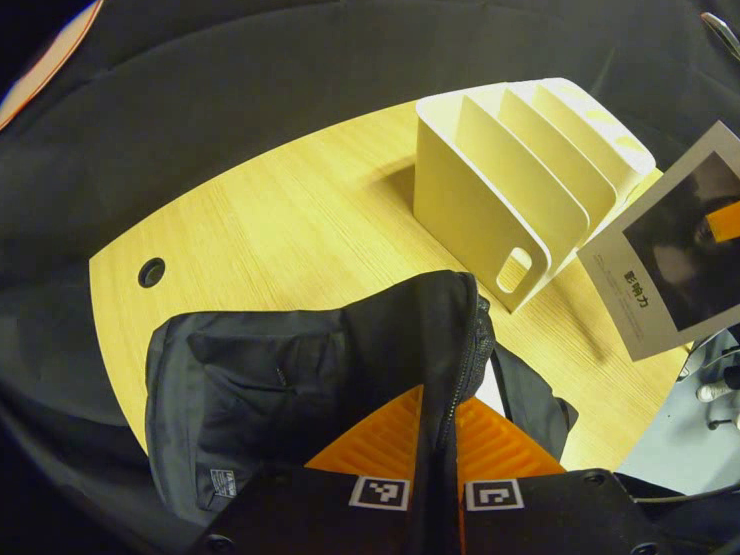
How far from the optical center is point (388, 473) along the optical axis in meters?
0.08

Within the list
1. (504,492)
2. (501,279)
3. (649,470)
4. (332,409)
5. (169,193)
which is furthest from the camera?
(649,470)

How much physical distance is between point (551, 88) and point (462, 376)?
1.726 ft

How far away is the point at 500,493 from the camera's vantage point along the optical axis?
58 mm

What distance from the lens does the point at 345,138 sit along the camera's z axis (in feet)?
1.90

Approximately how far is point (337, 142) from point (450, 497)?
631mm

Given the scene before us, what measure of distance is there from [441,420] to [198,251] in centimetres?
48.7

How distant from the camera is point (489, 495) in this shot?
5.8cm

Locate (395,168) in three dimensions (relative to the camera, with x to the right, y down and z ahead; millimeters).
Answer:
(39, -215, 527)

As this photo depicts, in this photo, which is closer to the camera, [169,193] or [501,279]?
[501,279]

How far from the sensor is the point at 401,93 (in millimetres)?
579

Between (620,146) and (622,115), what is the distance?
732mm

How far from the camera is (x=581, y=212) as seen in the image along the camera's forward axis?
0.28 metres

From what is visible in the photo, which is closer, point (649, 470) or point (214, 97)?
point (214, 97)

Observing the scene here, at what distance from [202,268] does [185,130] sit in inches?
9.91

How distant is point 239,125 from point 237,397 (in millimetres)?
468

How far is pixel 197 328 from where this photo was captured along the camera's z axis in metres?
0.34

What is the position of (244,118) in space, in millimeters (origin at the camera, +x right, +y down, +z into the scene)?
(-229, -297, 454)

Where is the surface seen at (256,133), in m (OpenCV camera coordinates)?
(-0.219, -0.288, 0.502)

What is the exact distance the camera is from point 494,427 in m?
0.10

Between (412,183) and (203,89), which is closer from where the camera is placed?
(203,89)

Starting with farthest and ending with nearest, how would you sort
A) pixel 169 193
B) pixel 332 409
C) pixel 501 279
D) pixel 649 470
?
1. pixel 649 470
2. pixel 169 193
3. pixel 501 279
4. pixel 332 409

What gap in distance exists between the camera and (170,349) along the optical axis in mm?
312
